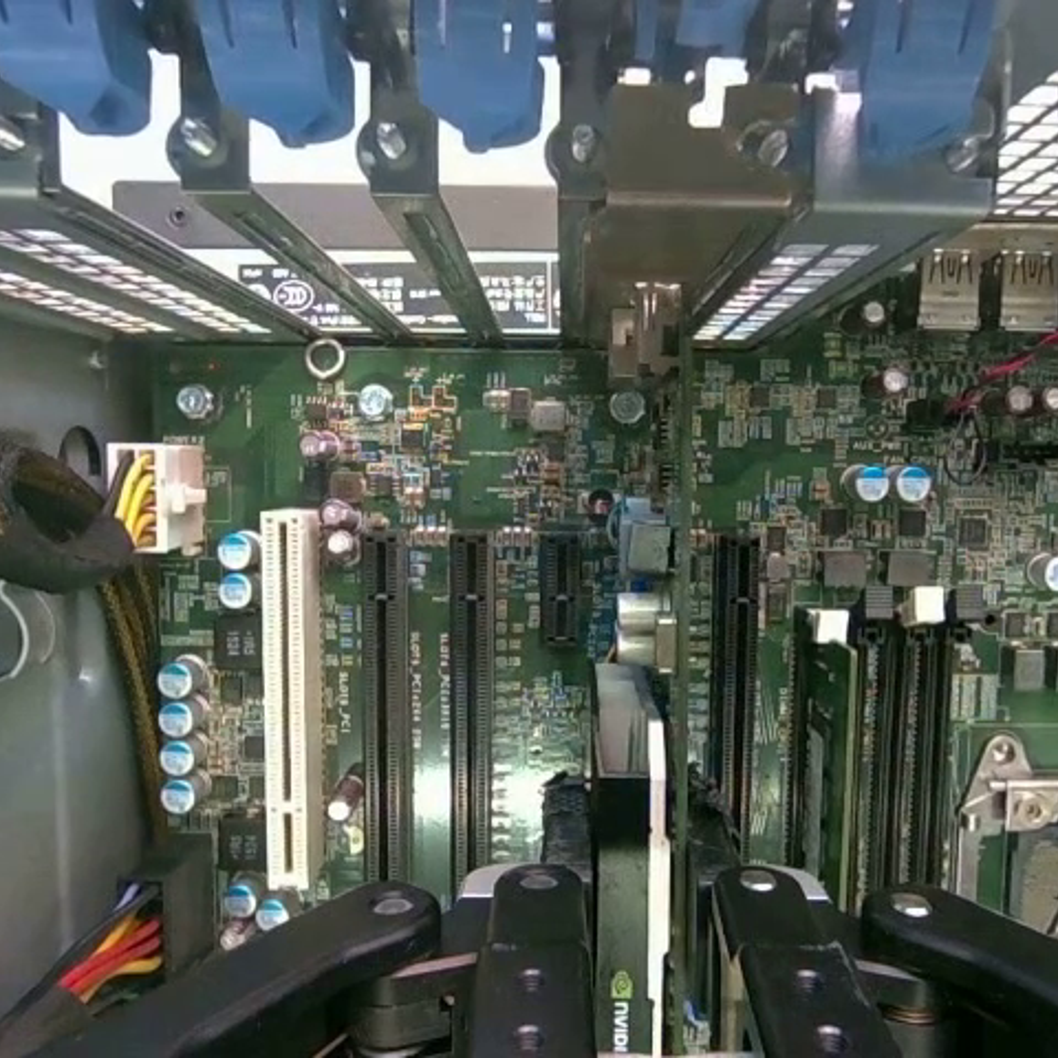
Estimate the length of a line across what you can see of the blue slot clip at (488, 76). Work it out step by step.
Real size ≈ 1.2 cm
Edge pixels: (415, 76), (543, 76)
Size in pixels = 543 - 415 = 128 px
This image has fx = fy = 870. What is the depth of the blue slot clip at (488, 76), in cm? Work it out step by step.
Depth = focal length * real size / size in pixels = 870 * 1.2 / 128 = 8.2 cm
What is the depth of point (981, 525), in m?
0.21
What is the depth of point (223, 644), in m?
0.20
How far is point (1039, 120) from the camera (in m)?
0.12
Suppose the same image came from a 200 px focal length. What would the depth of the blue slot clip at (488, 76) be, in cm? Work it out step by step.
Depth = focal length * real size / size in pixels = 200 * 1.2 / 128 = 1.9 cm
